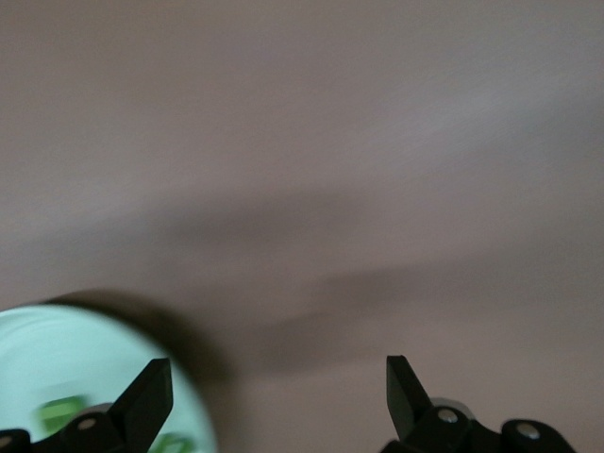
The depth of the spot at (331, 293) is 236 mm.
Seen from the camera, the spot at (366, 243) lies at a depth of 229 mm.
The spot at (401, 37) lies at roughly 203 mm from the camera.
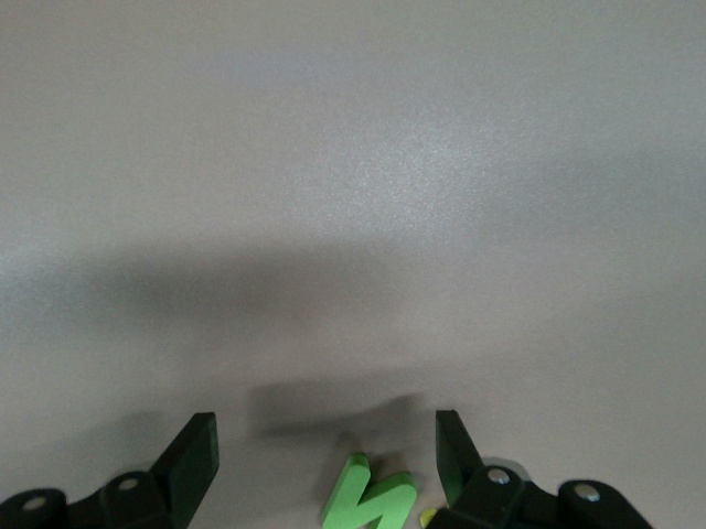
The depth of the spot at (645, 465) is 169 mm.
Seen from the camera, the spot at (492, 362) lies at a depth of 163 mm.
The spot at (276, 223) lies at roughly 154 mm from the camera.
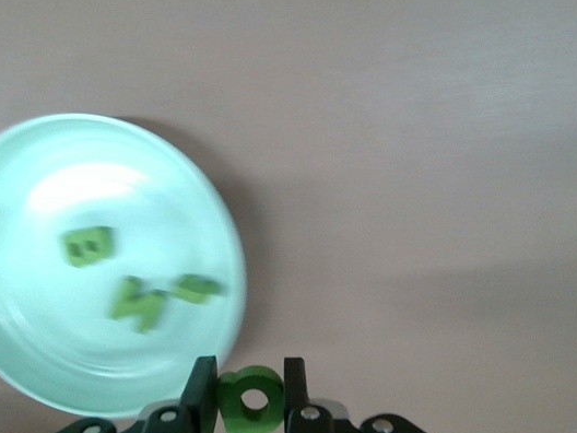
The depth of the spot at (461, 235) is 230 mm.
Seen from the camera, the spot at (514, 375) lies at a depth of 242 mm.
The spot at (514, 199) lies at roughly 225 mm from the camera.
